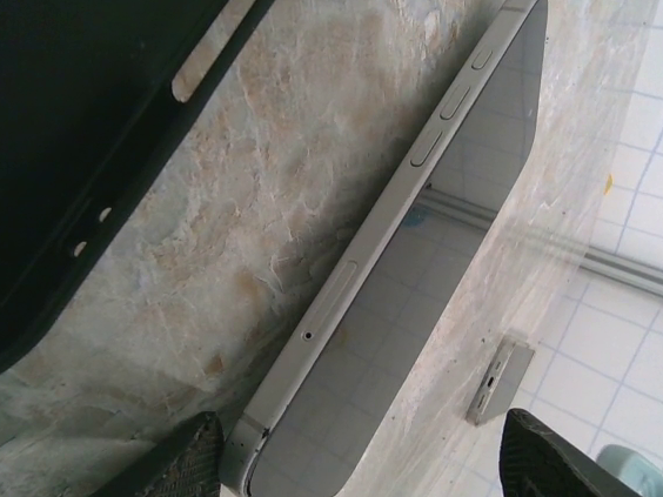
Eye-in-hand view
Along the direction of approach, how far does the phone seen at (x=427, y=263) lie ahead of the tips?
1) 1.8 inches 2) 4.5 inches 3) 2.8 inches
1
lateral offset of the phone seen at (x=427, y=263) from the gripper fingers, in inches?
Right 0.7 inches.
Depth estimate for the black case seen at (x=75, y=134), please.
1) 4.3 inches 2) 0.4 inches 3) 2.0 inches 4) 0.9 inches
3
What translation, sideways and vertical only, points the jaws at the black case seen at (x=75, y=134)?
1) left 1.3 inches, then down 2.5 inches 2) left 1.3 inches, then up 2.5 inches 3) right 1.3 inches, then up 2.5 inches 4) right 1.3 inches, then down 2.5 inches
2
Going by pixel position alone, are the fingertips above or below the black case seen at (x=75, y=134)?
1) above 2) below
2
